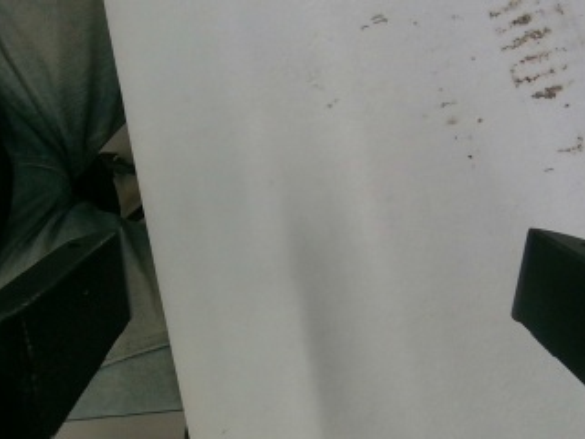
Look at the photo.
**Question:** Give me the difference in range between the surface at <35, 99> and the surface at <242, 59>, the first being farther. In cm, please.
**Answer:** 14.6 cm.

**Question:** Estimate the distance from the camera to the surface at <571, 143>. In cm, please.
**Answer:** 21.8 cm.

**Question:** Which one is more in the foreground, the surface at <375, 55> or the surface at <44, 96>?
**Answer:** The surface at <375, 55>.

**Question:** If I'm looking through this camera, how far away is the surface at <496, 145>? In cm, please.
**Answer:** 22.1 cm.

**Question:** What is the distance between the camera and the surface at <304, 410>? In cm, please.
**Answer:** 21.0 cm.

